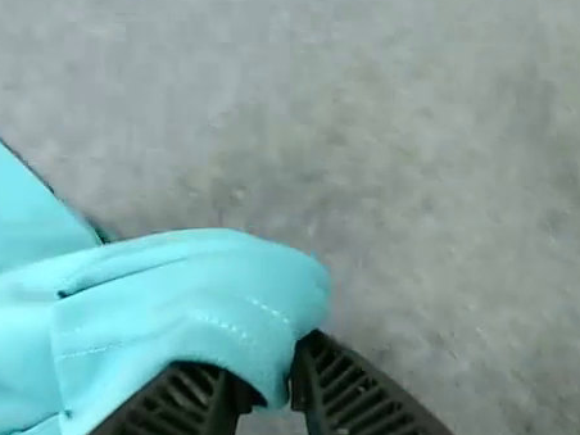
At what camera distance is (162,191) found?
38.3 cm

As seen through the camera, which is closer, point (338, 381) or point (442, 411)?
point (338, 381)

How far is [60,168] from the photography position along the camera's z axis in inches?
15.34

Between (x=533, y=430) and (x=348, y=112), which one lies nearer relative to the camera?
(x=533, y=430)

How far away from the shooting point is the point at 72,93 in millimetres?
417

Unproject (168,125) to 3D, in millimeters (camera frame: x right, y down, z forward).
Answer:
(-84, -64, 407)

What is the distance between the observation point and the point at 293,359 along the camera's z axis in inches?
4.95

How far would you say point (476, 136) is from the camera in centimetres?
41.0

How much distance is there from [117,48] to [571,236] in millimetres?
343

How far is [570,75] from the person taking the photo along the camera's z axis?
1.442ft

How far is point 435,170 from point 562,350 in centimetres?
13.9

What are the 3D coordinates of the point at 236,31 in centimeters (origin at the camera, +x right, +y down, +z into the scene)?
(-4.0, -14.0, 44.7)

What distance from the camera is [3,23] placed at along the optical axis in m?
0.444

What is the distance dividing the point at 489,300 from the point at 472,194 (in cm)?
7.4

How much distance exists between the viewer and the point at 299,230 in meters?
0.374

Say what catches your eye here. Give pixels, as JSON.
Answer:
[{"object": "turquoise shirt", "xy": [93, 312]}]

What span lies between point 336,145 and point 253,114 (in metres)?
0.063

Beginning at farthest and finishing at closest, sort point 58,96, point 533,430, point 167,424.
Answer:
point 58,96 > point 533,430 > point 167,424
